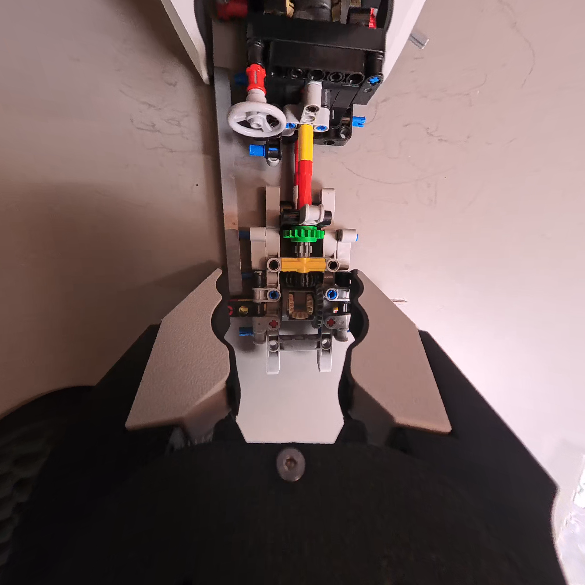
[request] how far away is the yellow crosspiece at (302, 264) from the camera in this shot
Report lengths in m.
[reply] 0.133 m
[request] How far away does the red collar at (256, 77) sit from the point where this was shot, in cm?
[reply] 9.5 cm
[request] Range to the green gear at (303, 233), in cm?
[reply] 12.4 cm
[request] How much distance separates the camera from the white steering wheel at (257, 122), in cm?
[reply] 9.9 cm
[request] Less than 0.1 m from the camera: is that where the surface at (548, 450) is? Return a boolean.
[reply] false
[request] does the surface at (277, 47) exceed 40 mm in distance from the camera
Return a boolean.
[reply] true
